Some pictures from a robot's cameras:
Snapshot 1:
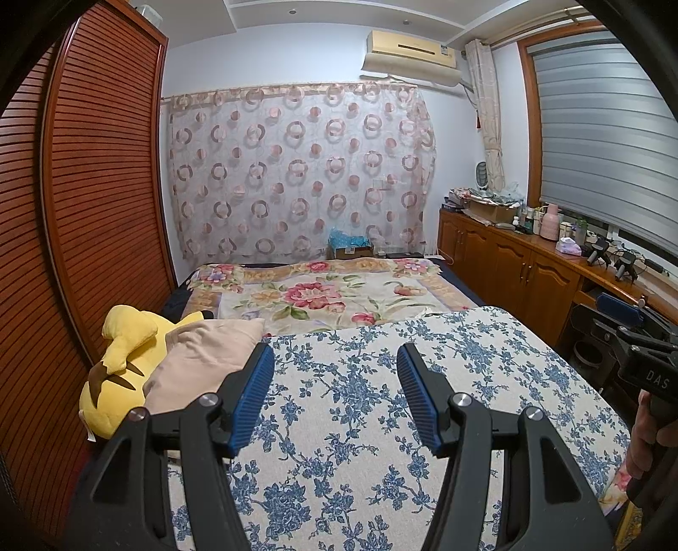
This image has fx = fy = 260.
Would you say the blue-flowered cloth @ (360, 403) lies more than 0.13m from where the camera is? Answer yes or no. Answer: Yes
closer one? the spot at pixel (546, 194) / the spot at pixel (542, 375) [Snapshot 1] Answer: The spot at pixel (542, 375)
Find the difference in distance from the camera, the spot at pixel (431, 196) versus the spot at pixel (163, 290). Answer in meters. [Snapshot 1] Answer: Around 1.088m
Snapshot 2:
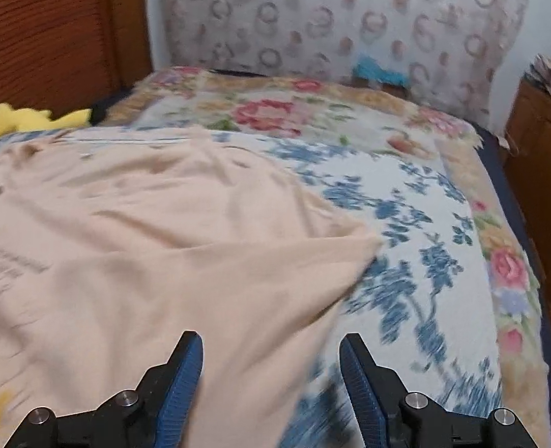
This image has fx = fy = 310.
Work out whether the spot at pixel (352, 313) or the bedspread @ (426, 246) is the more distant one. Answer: The bedspread @ (426, 246)
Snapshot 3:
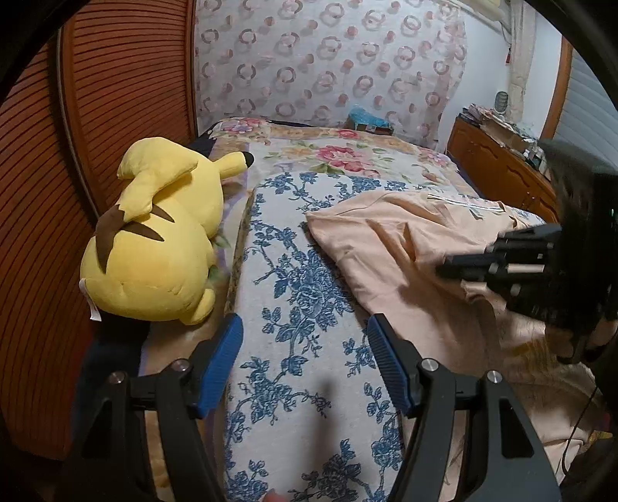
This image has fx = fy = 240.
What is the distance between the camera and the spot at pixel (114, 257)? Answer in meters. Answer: Around 0.255m
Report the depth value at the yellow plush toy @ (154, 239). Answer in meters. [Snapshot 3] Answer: Around 0.304m
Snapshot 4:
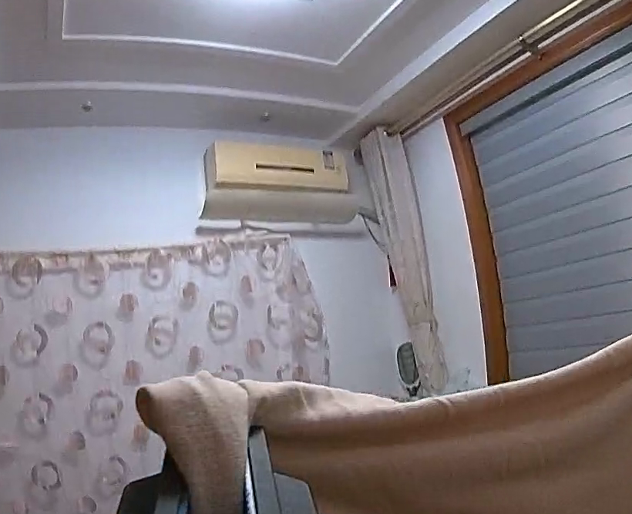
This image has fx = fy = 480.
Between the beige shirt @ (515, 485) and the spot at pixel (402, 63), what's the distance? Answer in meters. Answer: Around 2.389m
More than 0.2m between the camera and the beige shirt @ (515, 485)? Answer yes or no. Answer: No
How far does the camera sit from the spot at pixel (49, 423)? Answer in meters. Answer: Around 1.760m
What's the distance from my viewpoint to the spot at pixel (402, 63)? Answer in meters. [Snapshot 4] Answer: Around 2.242m
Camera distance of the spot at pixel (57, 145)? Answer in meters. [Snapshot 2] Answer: Around 0.300m
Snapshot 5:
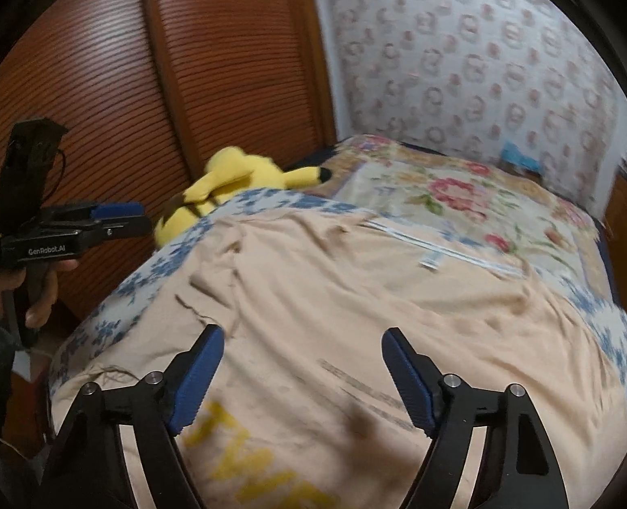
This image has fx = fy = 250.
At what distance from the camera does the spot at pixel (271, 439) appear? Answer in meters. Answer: Around 0.128m
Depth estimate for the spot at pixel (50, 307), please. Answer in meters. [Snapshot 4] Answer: Around 1.889m
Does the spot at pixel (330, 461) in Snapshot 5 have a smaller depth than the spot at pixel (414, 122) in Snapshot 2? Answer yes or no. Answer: Yes
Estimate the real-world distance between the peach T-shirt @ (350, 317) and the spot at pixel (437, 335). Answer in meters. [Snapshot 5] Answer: Around 0.072m
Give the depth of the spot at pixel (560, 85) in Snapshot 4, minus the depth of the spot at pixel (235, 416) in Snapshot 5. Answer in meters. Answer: 1.735m
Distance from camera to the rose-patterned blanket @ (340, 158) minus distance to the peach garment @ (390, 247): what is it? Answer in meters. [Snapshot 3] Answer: Around 0.760m
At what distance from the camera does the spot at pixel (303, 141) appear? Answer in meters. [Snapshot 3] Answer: Around 1.079m
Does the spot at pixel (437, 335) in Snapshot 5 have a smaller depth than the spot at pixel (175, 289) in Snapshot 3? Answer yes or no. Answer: Yes
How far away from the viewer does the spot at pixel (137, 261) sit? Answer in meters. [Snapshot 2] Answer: Around 0.174m
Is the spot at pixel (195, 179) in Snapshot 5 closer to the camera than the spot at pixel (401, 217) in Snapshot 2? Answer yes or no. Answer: No
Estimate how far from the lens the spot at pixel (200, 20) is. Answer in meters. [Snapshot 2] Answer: Around 1.735m
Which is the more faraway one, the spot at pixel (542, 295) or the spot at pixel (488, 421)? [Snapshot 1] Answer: The spot at pixel (542, 295)
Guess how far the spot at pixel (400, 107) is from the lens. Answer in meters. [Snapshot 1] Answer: Around 1.778m
